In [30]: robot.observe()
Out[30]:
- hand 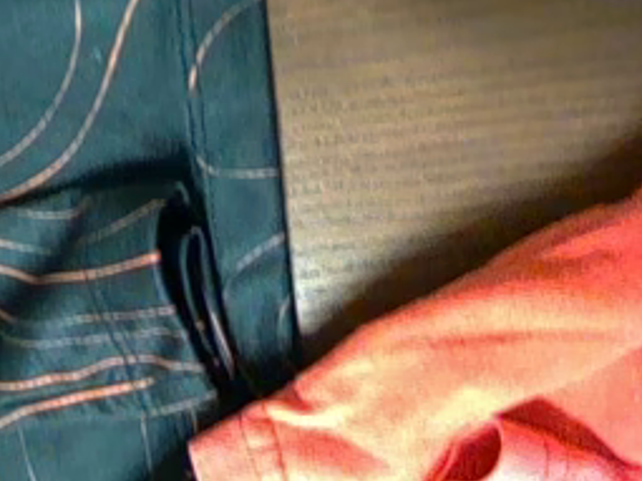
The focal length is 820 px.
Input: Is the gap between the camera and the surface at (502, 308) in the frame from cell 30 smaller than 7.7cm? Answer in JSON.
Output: {"estimate": false}
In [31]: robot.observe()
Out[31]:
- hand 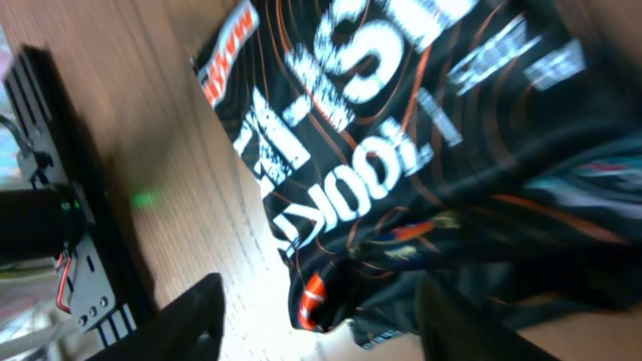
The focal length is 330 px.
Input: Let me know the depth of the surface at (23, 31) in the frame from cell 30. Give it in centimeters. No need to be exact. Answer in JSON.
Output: {"estimate_cm": 19}
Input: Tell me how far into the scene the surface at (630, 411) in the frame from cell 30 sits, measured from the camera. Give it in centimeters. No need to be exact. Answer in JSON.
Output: {"estimate_cm": 20}
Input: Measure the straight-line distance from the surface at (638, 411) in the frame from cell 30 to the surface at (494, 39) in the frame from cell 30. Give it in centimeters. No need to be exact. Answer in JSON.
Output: {"estimate_cm": 9}
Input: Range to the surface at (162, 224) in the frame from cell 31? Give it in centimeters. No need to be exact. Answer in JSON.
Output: {"estimate_cm": 28}
